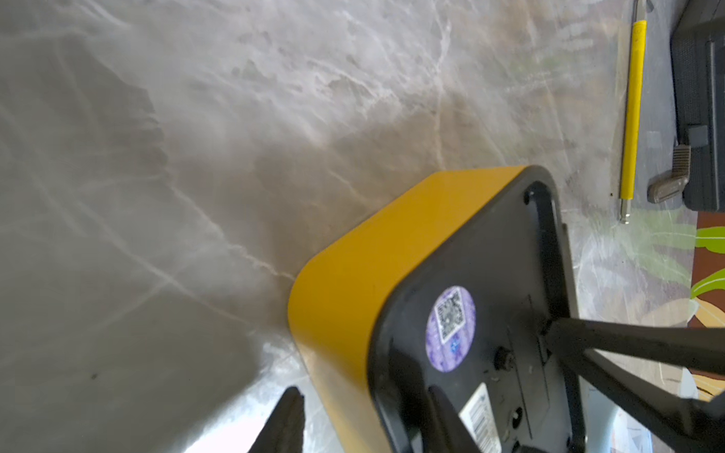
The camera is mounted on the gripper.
the point at 206,94 depth: 8.9 centimeters
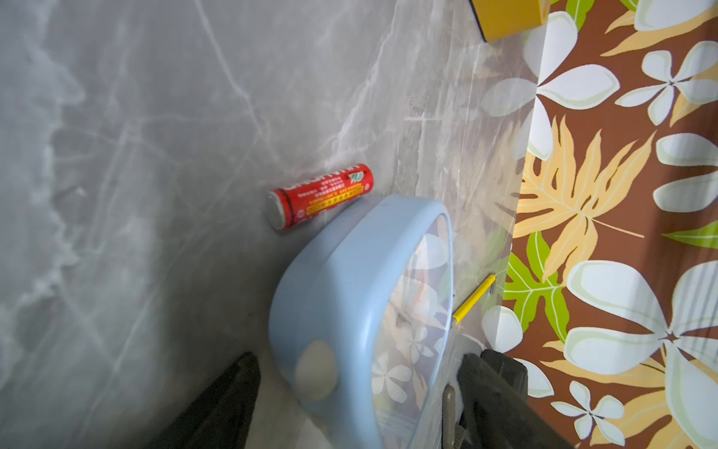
the point at 165,283 depth: 7.3 centimeters
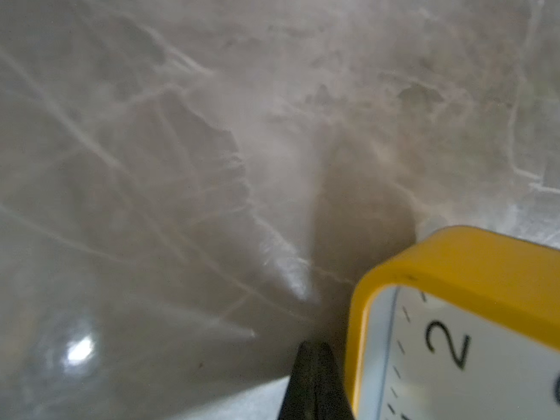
the point at 96,378 depth: 8.1 centimeters
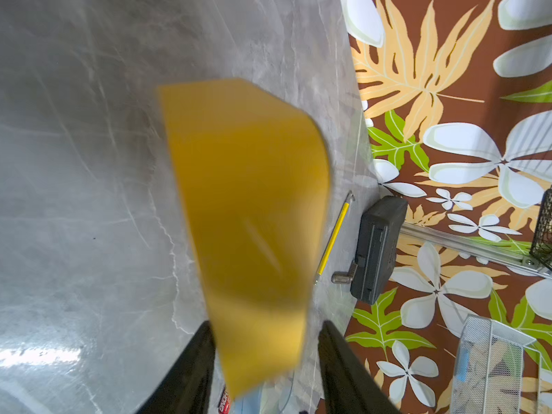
the point at 43,276 depth: 12.9 centimeters
